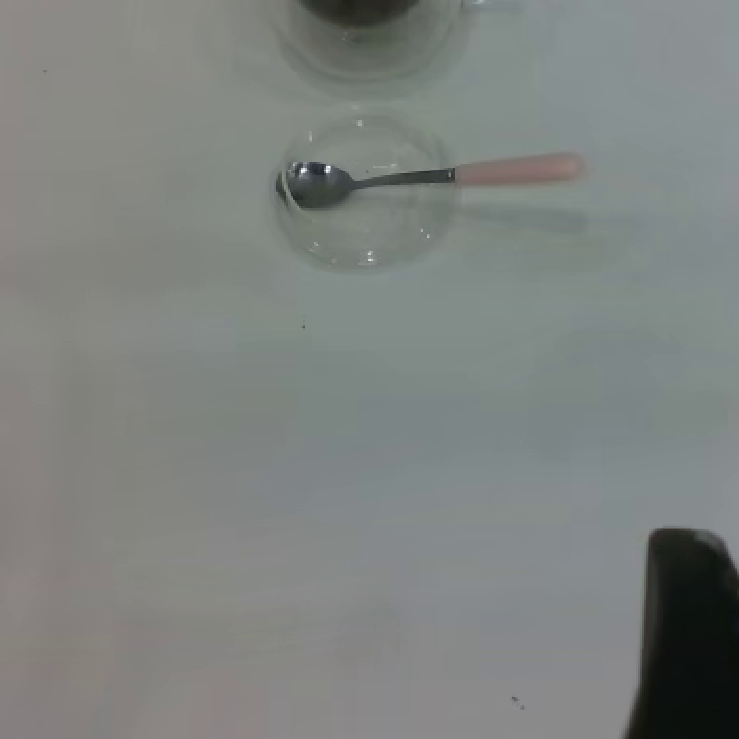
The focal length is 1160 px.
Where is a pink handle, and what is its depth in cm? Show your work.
Location: (553, 168)
Opposite edges: (455, 176), (581, 165)
Span in pixels = √((581 - 455)² + (176 - 165)²) = 126 px
True span ≈ 5.8 cm
Depth = focal length × true span / span in pixels = 1160 × 5.8 / 126 = 53.4 cm
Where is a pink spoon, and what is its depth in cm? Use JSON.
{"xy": [313, 183], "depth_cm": 55.3}
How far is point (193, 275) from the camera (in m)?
0.538
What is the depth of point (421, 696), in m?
0.446
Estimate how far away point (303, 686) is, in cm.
44.9
